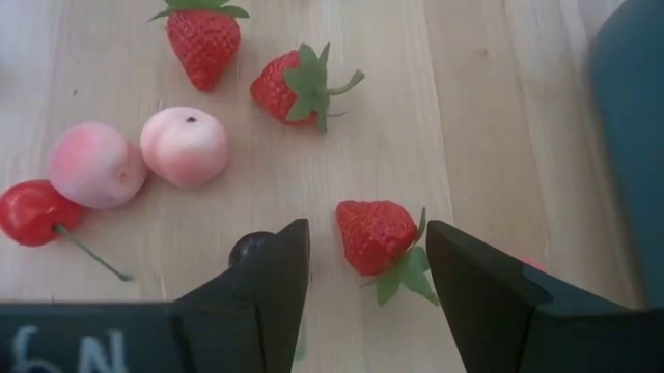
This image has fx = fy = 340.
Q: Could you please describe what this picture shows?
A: A dark gripper is positioned over a light wooden surface with red strawberries, two pinkish peach-like fruits, a red cherry and a dark round object on it, with part of a blue-green object at the right edge.
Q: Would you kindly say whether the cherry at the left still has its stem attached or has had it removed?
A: The cherry still has its green stem attached.
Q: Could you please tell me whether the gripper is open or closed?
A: The gripper is open.
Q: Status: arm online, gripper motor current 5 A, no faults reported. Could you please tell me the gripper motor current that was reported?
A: 5 A
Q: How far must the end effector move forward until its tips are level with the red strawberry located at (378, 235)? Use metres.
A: Still 0.019 m.
